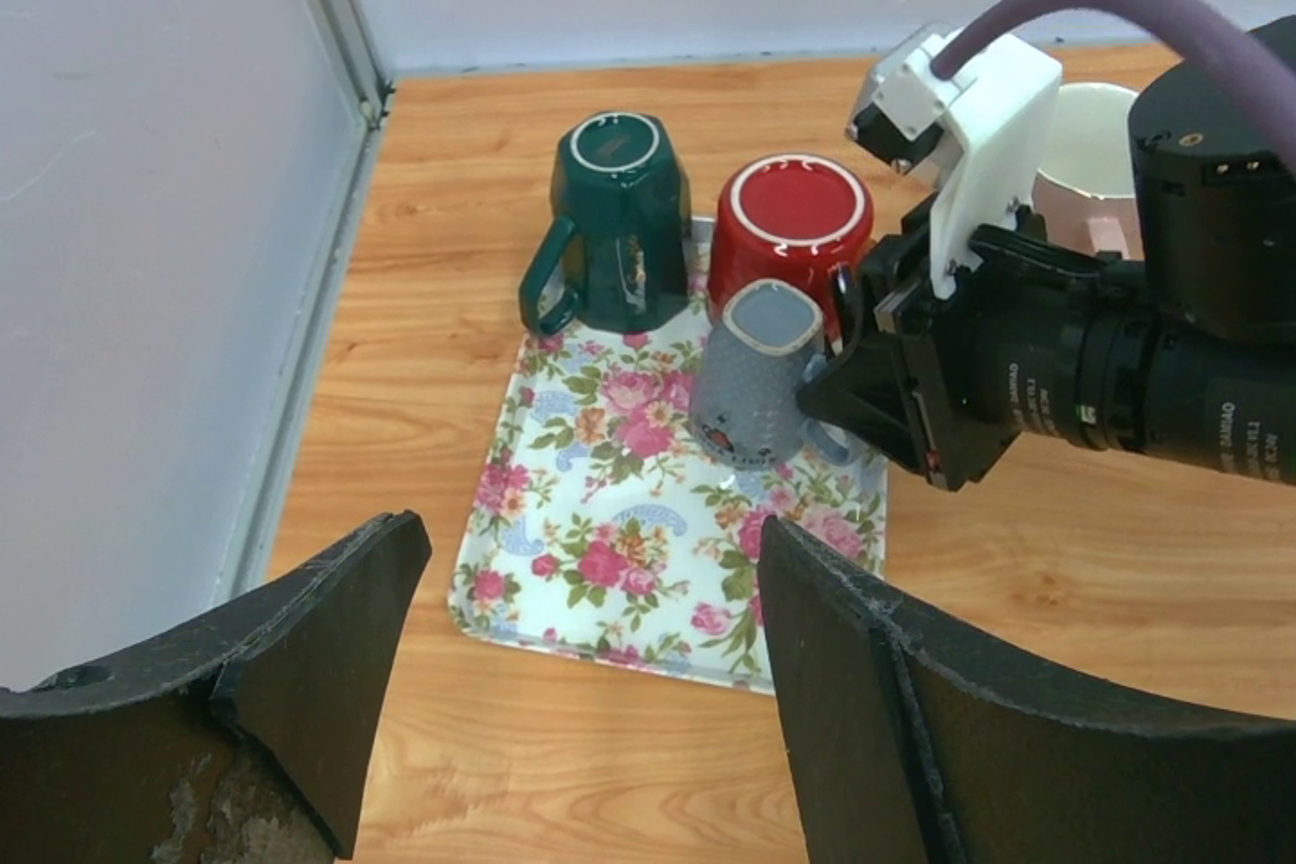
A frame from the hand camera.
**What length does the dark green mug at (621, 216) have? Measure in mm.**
125mm

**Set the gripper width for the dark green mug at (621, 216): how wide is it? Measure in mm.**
79mm

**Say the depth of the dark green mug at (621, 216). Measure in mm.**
414mm

